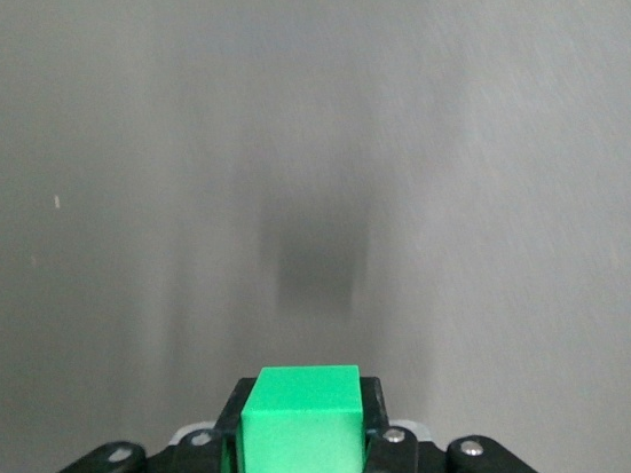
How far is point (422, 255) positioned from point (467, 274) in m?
0.02

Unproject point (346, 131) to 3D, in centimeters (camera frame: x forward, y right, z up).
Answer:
(20.4, 1.4, 4.8)

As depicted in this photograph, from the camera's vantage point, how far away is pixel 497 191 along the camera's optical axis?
0.638 ft

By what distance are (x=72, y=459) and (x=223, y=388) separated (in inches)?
3.83

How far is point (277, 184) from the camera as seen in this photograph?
0.21 meters

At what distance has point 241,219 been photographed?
21.5 centimetres

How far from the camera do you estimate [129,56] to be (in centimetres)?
21.9

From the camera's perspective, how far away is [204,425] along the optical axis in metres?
0.13

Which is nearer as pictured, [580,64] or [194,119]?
[580,64]

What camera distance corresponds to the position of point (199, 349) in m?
0.22

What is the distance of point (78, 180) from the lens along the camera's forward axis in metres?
0.23

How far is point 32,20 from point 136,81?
0.200 feet

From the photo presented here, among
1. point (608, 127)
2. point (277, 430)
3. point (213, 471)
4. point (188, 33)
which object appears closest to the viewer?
point (213, 471)

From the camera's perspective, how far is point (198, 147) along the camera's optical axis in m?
0.22

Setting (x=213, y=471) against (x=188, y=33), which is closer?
(x=213, y=471)

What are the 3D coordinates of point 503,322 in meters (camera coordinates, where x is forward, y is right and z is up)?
(0.198, 0.086, -0.039)

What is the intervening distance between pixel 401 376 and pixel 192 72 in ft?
0.57

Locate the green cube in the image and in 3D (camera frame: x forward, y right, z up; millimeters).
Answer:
(301,444), at (119, -4, -57)
